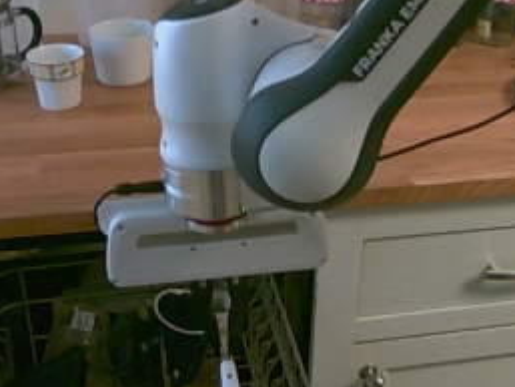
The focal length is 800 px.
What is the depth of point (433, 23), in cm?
51.2
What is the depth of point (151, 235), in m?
0.705
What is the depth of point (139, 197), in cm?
70.2
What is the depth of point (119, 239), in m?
0.701
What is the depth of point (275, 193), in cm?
55.5
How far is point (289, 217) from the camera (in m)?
0.709
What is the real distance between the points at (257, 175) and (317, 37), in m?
0.139
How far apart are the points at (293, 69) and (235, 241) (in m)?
0.203
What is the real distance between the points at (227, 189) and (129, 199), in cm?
9.5
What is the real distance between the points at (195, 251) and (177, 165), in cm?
9.5
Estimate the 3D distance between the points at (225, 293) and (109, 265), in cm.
11.2
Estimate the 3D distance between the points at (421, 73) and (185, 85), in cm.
18.7
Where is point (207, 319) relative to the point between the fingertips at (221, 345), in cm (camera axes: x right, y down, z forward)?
-1.3, -3.2, -2.8
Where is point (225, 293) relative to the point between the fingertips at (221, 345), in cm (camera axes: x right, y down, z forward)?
0.4, -5.9, -3.8
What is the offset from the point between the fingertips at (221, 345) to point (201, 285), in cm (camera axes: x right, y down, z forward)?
-1.8, -6.7, -4.4
